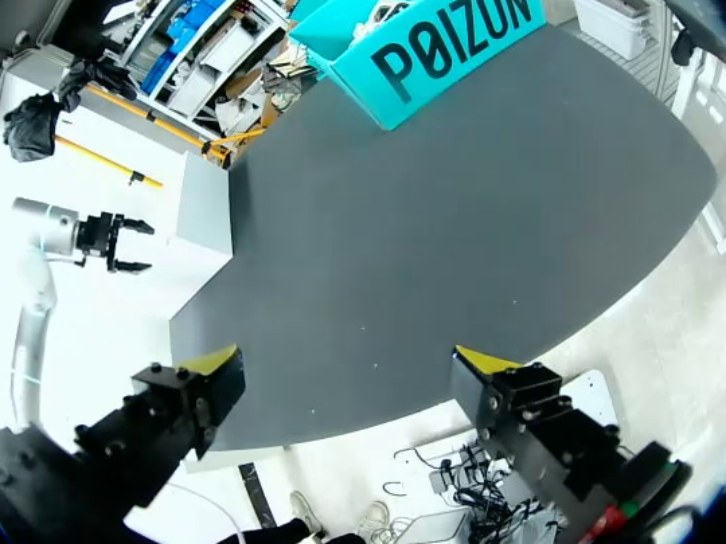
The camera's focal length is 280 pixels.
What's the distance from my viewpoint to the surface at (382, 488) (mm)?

Approximately 999 mm.

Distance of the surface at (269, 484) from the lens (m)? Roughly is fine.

Approximately 1.33 m.

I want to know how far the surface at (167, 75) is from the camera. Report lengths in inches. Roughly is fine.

Approximately 55 in.

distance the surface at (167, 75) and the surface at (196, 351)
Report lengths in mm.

Approximately 2189 mm.

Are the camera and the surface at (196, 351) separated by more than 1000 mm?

No.

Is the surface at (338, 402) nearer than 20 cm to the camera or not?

No.

